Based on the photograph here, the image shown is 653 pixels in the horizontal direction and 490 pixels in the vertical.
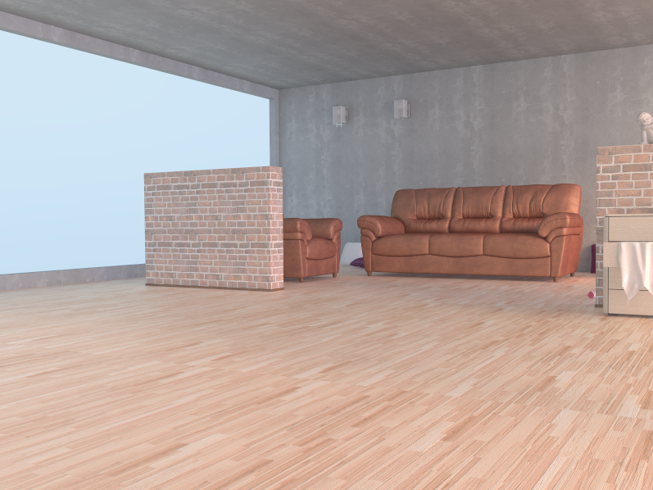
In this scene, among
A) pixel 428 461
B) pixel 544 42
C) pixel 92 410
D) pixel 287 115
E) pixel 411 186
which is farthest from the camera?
pixel 287 115

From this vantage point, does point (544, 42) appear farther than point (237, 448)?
Yes

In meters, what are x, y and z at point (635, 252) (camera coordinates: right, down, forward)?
(1.72, 0.04, 4.13)

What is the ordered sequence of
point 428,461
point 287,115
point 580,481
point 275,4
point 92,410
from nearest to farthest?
point 580,481, point 428,461, point 92,410, point 275,4, point 287,115

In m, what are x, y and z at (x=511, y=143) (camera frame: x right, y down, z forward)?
(2.20, -1.20, 8.76)

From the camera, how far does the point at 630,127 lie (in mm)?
8146

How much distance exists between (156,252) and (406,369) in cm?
433

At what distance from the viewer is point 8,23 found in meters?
6.39

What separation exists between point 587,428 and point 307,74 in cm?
782

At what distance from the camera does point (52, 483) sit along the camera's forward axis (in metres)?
1.59

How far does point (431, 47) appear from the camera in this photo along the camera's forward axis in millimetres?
7950

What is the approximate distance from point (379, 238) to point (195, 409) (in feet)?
18.5

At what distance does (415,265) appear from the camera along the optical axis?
7.53 m

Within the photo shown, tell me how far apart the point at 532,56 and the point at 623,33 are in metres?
1.19

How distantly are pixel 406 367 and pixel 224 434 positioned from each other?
1.10 m

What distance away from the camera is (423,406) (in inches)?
89.4

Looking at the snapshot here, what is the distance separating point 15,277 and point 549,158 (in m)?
5.93

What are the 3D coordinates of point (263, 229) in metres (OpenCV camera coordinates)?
(-0.54, -0.13, 6.14)

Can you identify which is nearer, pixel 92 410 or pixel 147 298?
pixel 92 410

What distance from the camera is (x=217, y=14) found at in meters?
6.55

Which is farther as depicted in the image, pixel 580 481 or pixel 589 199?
pixel 589 199

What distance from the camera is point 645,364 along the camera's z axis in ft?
9.67

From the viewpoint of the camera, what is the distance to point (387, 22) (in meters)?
6.94
